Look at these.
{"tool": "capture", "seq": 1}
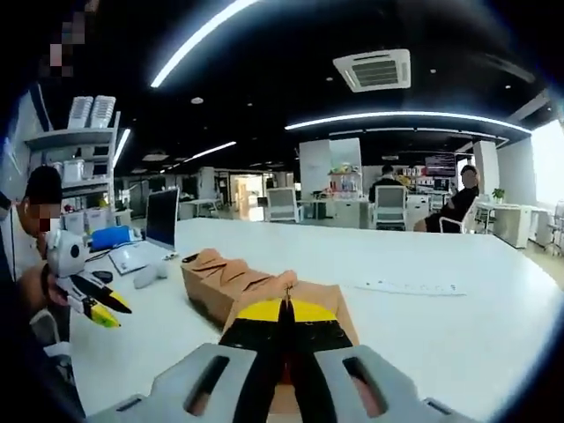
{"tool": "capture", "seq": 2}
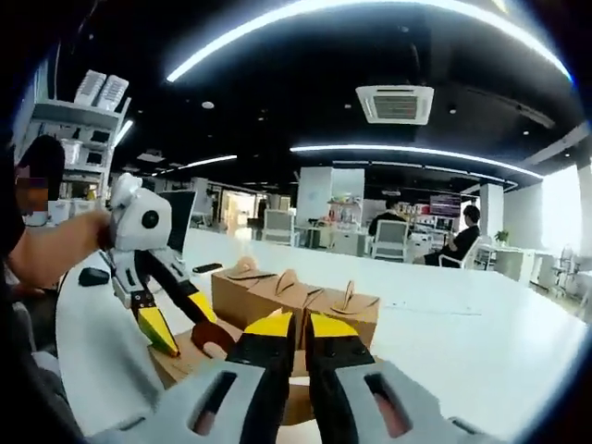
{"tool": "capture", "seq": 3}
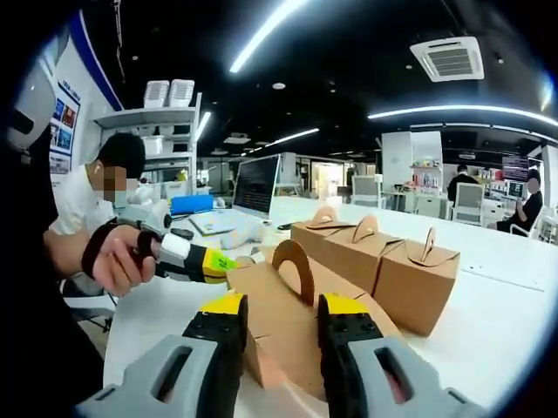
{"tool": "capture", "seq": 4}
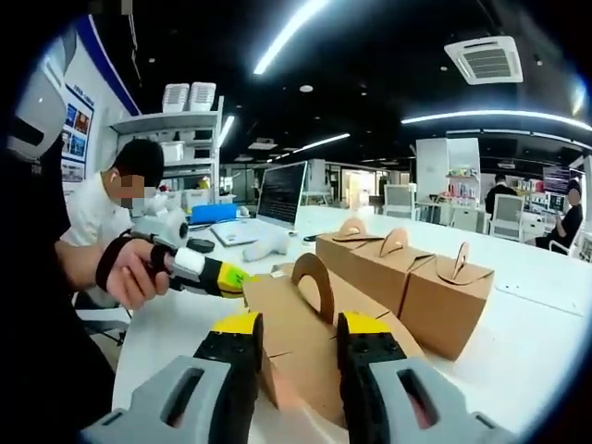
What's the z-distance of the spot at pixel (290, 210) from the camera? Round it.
Roughly 0.7 m.
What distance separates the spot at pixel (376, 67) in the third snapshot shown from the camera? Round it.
Roughly 1.8 m.
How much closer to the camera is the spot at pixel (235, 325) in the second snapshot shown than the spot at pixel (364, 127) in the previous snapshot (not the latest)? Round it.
3.9 m.
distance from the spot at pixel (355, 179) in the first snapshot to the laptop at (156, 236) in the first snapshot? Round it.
Roughly 3.7 m.
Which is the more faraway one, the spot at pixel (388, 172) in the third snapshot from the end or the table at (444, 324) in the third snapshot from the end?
The spot at pixel (388, 172) in the third snapshot from the end.
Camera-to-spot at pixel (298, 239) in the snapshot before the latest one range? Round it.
Roughly 0.3 m.
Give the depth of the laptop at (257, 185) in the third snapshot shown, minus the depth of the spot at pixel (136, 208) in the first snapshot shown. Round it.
-3.3 m.
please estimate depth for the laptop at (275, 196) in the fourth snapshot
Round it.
Roughly 0.8 m.
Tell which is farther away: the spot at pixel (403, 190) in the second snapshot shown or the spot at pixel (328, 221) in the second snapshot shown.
The spot at pixel (403, 190) in the second snapshot shown.
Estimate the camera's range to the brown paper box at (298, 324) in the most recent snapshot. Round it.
Roughly 0.1 m.
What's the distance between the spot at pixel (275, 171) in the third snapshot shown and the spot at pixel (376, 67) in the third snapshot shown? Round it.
Roughly 2.6 m.
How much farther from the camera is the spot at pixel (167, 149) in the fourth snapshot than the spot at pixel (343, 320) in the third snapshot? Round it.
1.6 m.
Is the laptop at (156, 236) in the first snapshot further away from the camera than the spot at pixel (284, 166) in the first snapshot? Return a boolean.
False
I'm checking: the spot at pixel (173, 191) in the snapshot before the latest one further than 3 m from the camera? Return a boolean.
False
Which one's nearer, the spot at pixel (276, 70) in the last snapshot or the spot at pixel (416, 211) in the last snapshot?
The spot at pixel (276, 70) in the last snapshot.
